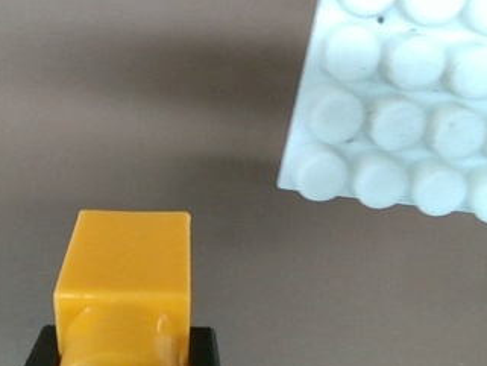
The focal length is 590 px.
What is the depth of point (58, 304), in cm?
13.5
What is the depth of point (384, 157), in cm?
29.9
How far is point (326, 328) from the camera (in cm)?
35.5
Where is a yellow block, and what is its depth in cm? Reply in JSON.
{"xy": [123, 280], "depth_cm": 13.8}
